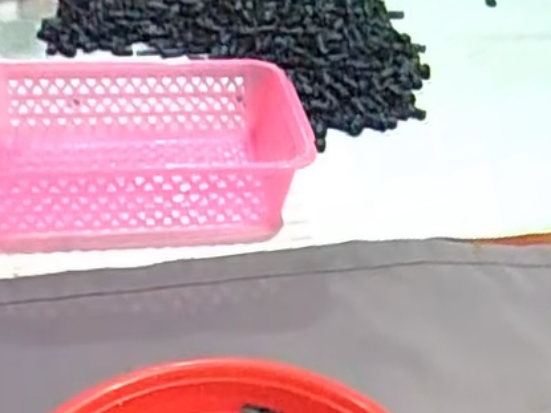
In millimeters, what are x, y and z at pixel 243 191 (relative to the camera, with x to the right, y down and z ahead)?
(-26, -12, 670)

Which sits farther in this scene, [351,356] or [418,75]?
[418,75]

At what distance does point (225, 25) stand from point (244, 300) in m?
0.53

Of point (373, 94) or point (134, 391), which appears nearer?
point (134, 391)

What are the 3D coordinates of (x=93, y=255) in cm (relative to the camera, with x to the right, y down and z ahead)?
(-14.7, 3.9, 65.9)

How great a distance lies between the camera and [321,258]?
66.3 centimetres

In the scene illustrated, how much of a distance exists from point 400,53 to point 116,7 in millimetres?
395

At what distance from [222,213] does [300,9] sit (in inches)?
17.77

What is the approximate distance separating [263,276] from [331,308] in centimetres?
5.9

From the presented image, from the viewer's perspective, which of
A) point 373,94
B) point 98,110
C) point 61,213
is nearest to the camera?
point 61,213

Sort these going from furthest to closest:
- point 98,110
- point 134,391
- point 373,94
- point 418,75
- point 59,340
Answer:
point 418,75, point 373,94, point 98,110, point 59,340, point 134,391

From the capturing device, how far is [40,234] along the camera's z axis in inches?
26.83

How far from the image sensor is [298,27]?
3.318 ft

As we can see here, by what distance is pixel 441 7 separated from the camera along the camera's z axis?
49.26 inches

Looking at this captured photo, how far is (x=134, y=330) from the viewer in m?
0.59

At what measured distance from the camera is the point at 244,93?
821 mm

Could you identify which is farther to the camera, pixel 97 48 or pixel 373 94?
pixel 97 48

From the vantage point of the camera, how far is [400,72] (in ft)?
3.22

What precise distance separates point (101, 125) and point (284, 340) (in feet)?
1.15

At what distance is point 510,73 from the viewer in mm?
985

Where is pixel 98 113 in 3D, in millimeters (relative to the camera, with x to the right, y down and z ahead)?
(-180, -95, 818)

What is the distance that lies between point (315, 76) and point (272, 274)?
0.32m

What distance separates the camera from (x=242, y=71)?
0.83 metres
